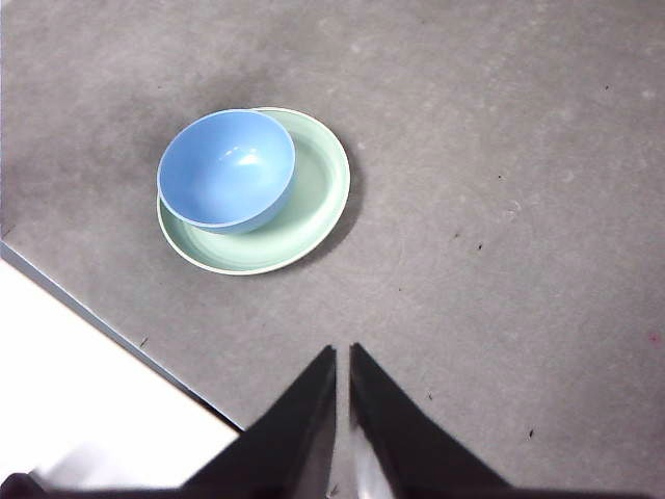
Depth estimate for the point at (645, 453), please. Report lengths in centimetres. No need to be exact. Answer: 36 centimetres
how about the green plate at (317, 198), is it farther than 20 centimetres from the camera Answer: Yep
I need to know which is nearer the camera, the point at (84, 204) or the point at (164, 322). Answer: The point at (164, 322)
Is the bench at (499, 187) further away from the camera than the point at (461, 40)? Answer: Nope
